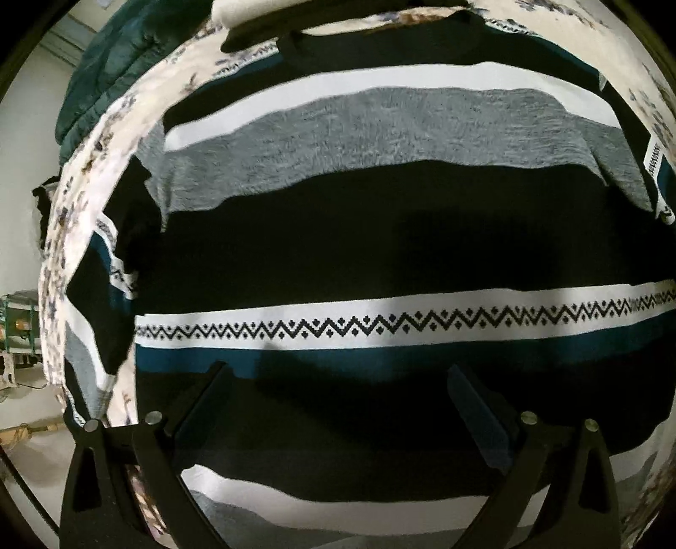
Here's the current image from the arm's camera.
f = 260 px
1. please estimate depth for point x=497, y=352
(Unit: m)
0.121
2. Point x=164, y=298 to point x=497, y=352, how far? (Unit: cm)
24.9
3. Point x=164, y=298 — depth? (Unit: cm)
18.4
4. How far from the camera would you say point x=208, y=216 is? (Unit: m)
0.184
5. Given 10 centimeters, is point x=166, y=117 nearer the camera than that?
no
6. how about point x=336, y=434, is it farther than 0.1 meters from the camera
yes
